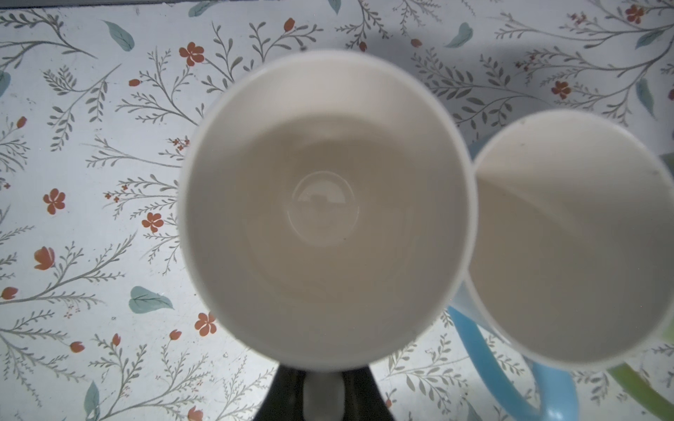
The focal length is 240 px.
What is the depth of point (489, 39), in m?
0.194
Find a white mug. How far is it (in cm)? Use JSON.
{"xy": [567, 287], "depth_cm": 9.9}
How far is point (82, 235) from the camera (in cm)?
17.6
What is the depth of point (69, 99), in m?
0.182
